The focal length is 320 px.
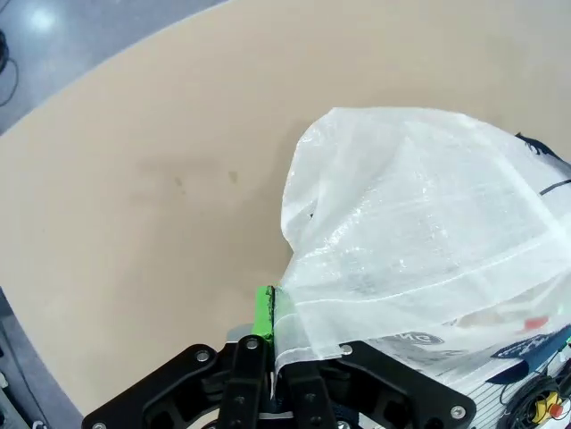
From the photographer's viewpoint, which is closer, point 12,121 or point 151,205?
point 151,205

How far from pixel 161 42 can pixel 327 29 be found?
18.8 centimetres

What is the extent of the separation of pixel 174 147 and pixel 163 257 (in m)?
0.12

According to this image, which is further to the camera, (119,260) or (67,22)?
(67,22)

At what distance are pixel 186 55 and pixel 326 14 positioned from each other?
165mm

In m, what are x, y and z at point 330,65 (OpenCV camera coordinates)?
(0.050, -0.168, 0.327)

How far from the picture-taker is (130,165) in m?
0.32

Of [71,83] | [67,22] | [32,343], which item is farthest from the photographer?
[67,22]

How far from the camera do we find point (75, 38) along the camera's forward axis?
1086 mm

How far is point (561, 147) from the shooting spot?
0.37 meters

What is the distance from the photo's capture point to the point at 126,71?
308 mm

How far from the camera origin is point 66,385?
1.149 ft

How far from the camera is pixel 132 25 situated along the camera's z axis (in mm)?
1102

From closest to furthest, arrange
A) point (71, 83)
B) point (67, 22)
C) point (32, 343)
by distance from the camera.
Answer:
point (71, 83), point (32, 343), point (67, 22)

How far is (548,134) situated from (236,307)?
1.664ft

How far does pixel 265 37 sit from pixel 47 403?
2.23 m

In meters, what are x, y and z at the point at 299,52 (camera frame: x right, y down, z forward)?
(0.015, -0.182, 0.322)

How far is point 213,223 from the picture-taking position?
0.34 m

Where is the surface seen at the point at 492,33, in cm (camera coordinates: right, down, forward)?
(29.3, -26.1, 33.5)

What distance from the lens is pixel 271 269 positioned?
35.2 cm

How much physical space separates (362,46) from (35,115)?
405 millimetres

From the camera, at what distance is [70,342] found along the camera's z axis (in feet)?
1.12
